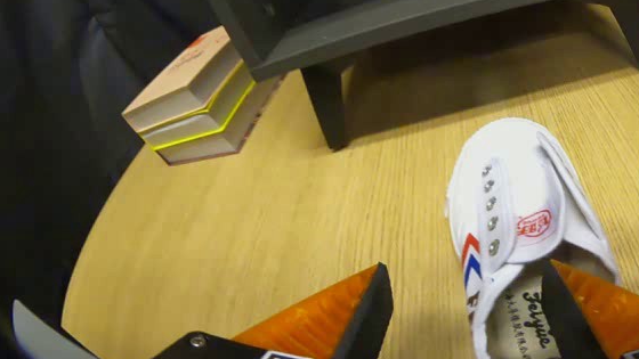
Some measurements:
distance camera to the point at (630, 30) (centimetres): 21
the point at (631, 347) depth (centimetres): 6
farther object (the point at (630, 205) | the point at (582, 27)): point at (582, 27)
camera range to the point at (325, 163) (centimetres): 35
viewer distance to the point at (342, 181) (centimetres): 32
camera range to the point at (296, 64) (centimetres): 28
